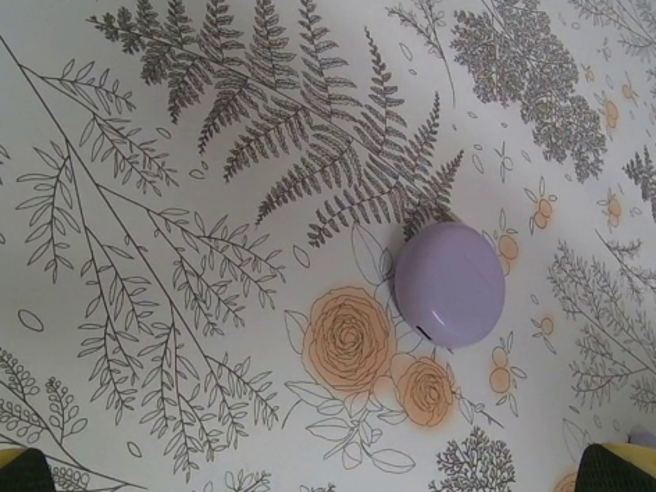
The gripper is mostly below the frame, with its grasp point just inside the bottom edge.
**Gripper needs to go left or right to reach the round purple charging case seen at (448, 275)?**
Right

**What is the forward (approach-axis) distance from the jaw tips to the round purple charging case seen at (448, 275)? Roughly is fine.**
About 11 cm

